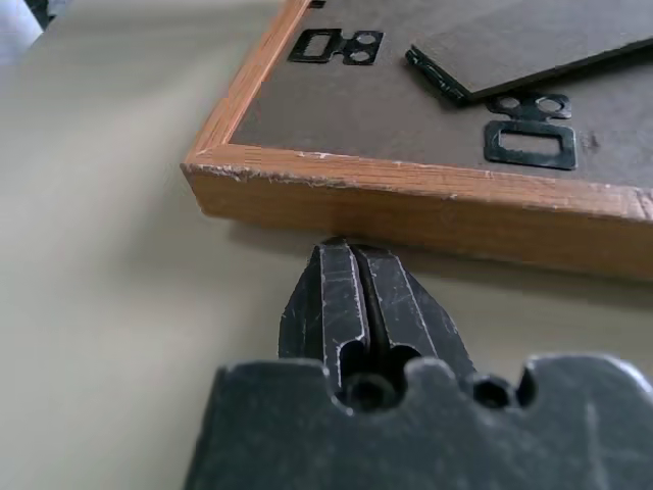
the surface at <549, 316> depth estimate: 94 mm
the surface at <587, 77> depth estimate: 119 mm
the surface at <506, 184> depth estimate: 90 mm
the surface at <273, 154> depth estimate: 105 mm
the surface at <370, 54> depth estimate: 140 mm
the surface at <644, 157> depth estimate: 98 mm
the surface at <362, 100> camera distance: 125 mm
